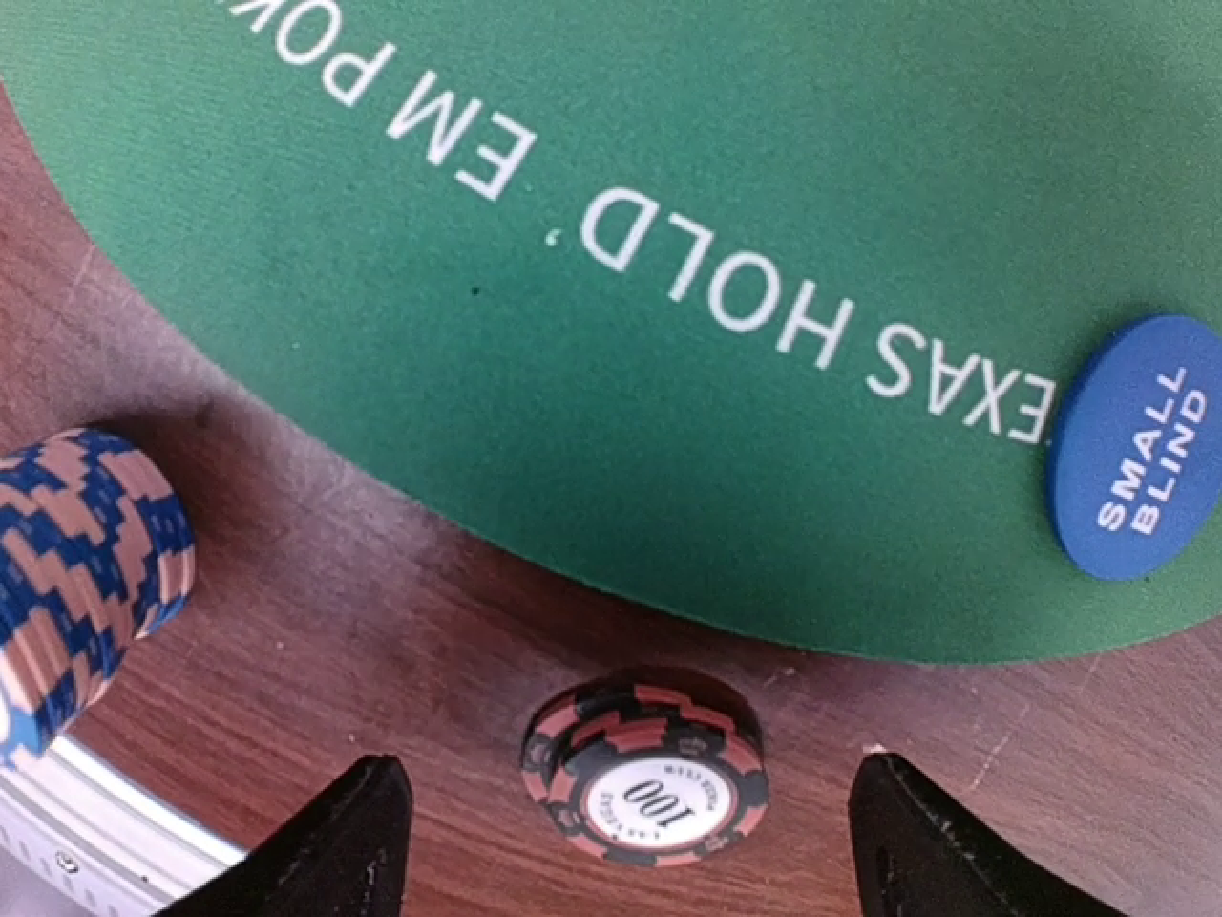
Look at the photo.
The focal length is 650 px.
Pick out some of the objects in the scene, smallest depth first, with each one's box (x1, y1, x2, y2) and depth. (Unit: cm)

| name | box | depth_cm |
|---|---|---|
| green poker mat | [0, 0, 1222, 663] | 8.4 |
| blue small blind button | [1048, 315, 1222, 581] | 8.5 |

